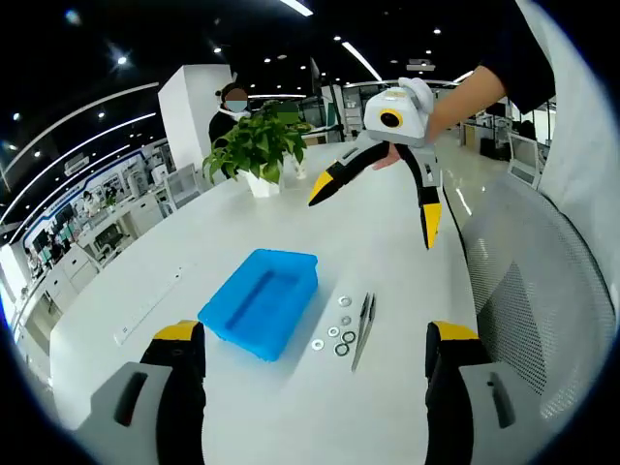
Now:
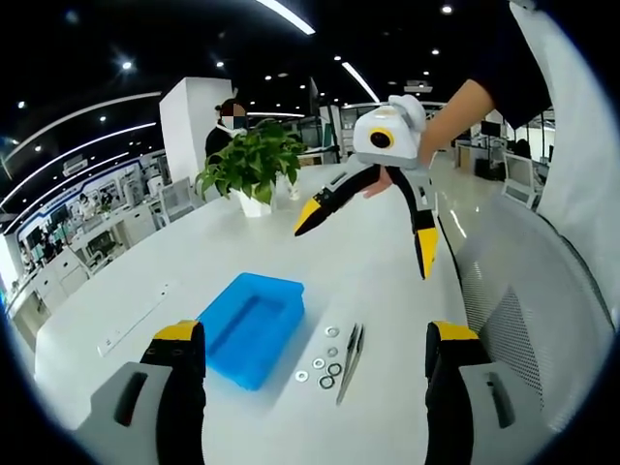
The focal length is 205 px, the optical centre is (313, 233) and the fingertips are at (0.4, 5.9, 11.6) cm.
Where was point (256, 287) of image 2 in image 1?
[270, 262]
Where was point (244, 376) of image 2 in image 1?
[262, 348]
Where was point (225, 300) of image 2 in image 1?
[241, 276]
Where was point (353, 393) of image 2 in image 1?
[366, 360]
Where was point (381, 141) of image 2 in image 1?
[390, 121]
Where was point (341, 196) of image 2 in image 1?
[352, 169]
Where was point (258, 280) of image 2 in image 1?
[272, 255]
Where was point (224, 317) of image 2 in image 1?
[240, 293]
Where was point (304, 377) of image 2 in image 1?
[320, 345]
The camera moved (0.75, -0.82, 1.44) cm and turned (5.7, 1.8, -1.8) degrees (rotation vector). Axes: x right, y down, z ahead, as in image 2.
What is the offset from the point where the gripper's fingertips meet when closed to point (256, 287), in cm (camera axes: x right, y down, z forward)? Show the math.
In image 1: (270, 262)
Lens distortion: small
With the camera's turn undone = (270, 262) rotated by (-5.7, -1.8, 1.8) degrees = (261, 282)
Disparity in x = 261 − 256 = 5 px, too small to triangulate
Depth ≈ 32.8 cm
Right of the camera ≈ -9.8 cm
Down from the camera ≈ 9.1 cm
From the fingertips = (right, down, depth) − fingertips = (-9.8, 9.1, 32.8) − (0.4, 5.9, 11.6) = (-10.2, 3.2, 21.2) cm
Between the fingers? no
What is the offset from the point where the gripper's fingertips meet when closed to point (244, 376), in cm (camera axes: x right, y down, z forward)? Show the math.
In image 1: (262, 348)
Lens distortion: too large to triangulate
Depth ≈ 16.3 cm
Right of the camera ≈ -7.1 cm
Down from the camera ≈ 14.6 cm
From the fingertips = (right, down, depth) − fingertips = (-7.1, 14.6, 16.3) − (0.4, 5.9, 11.6) = (-7.5, 8.7, 4.7) cm
Between the fingers? no
